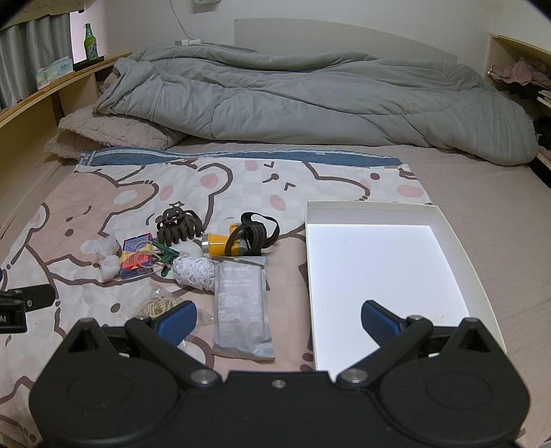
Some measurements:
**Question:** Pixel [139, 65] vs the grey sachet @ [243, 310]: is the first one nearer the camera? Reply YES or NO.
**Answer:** NO

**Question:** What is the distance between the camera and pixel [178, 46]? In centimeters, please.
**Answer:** about 73.2 centimeters

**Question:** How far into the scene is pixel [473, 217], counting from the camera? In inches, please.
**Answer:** about 19.7 inches

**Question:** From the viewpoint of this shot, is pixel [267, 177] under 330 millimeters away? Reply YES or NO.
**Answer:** NO

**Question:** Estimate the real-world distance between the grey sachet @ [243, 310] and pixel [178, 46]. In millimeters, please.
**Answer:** about 1006 millimeters

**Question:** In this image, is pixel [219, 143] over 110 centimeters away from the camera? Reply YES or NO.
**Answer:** NO

